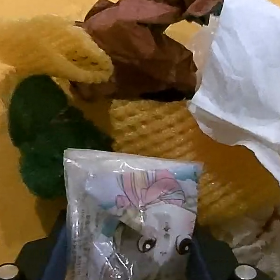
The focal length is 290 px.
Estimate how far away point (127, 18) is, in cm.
12.0
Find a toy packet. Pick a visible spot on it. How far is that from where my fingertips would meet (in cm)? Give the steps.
Where the fingertips would meet: pixel (123, 222), depth ≈ 13.1 cm
Toy packet: pixel (131, 238), depth ≈ 9.7 cm
Ahead = object depth − fingertip depth = 9.7 − 13.1 = -3.4 cm
Right of the fingertips ≈ 0.3 cm
Down from the fingertips ≈ -0.3 cm
Straight-line distance = √(ahead² + right² + down²) = √((-3.4)² + 0.3² + (-0.3)²) = 3.4 cm
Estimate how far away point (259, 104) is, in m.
0.10
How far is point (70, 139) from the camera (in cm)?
12.3
